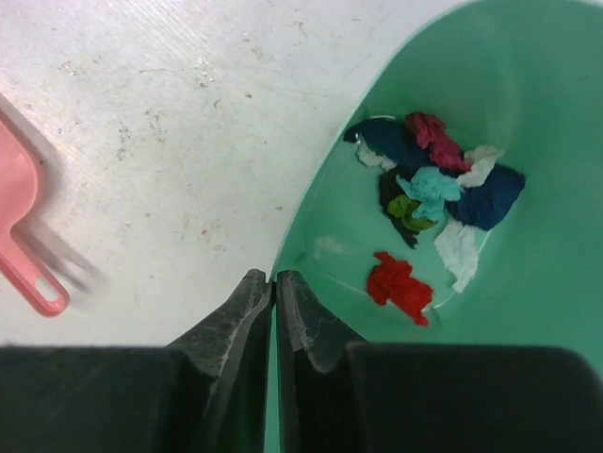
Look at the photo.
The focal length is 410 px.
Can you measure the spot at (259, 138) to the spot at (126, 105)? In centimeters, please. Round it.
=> Close to 12 cm.
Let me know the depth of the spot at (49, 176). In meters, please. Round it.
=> That's 0.34 m.
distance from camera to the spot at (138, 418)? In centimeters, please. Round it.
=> It's roughly 3 cm from the lens.
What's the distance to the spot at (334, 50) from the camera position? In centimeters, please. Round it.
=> I'd estimate 36 cm.
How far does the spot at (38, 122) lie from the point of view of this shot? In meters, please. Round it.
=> It's about 0.33 m away.
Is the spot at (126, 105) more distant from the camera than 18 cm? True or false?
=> true
